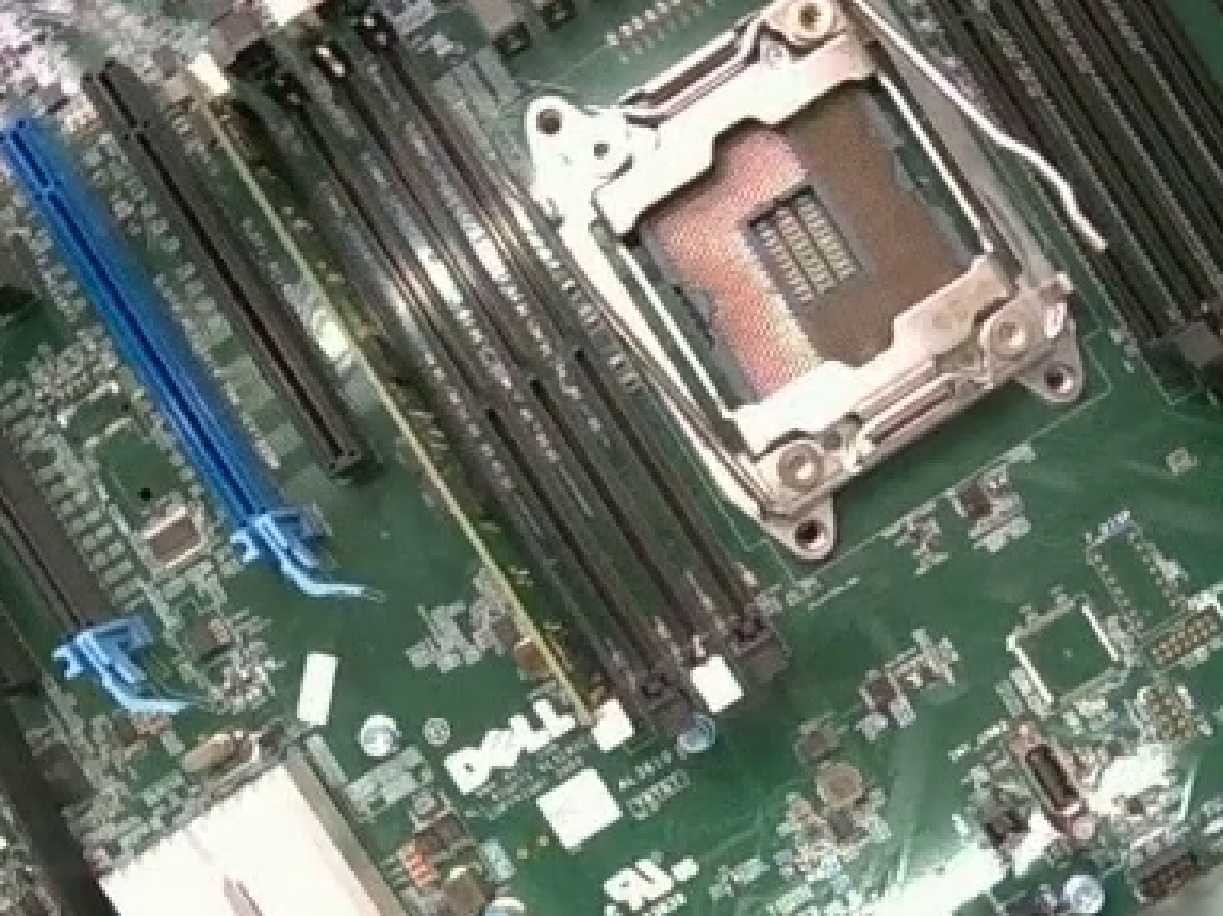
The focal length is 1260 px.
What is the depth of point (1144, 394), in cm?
24.2
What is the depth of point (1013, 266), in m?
0.24
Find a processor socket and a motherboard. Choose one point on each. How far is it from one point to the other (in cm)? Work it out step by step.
Processor socket: pixel (796, 231), depth ≈ 24.1 cm
Motherboard: pixel (461, 445), depth ≈ 24.2 cm
Difference across the image ≈ 7.6 cm
Depth difference = 24.2 - 24.1 = 0.1 cm
Straight-line distance = √(difference across the image² + depth difference²) = √(7.6² + 0.1²) = 7.6 cm
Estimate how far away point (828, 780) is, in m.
0.25
